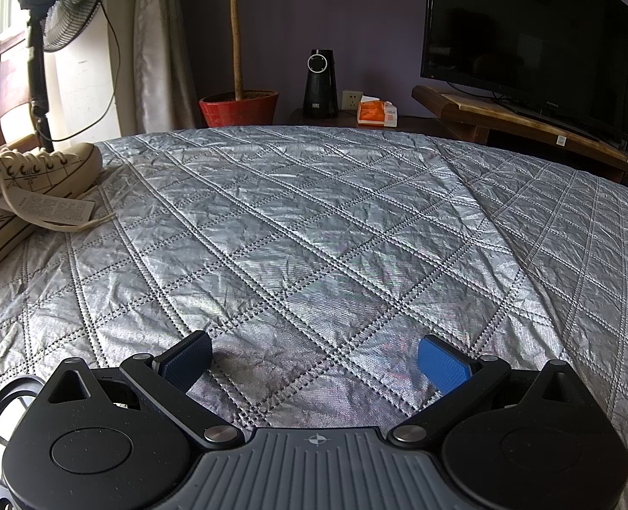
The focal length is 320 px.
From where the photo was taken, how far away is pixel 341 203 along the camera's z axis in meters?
0.279

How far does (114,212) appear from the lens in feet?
0.879

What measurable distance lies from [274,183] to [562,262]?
0.280m

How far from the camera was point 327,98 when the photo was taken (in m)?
1.020

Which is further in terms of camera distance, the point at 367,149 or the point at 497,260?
the point at 367,149

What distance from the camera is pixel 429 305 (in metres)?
0.181

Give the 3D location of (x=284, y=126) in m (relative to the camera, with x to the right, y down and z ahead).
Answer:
(-0.045, -0.198, 0.468)

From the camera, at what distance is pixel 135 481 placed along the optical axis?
40mm

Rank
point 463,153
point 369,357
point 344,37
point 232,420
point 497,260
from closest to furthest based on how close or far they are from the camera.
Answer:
1. point 232,420
2. point 369,357
3. point 497,260
4. point 463,153
5. point 344,37

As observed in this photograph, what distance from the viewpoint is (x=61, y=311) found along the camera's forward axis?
0.165 meters

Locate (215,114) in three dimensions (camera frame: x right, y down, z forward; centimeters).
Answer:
(-29.9, -42.8, 88.1)

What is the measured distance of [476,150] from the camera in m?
0.428

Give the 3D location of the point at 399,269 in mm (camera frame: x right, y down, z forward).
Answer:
(57, 9, 208)

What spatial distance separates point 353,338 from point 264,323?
1.90 inches

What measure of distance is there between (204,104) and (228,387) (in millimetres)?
948

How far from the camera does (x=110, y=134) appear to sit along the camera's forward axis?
877mm

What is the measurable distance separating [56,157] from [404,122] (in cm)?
108.0

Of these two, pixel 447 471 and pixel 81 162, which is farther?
pixel 81 162

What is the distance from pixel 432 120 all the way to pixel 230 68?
839 millimetres

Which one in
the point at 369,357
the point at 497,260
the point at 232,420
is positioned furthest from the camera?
the point at 497,260

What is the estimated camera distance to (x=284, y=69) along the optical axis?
1.150 metres

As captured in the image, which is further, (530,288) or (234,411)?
(530,288)

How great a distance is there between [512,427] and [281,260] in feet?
0.581
